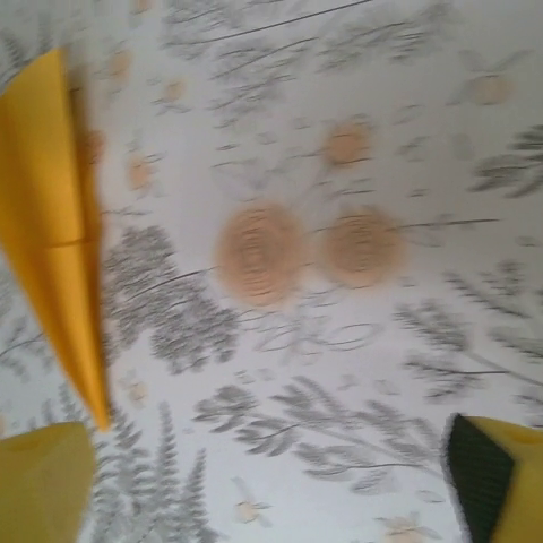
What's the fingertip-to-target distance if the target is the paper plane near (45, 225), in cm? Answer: 18.6 cm
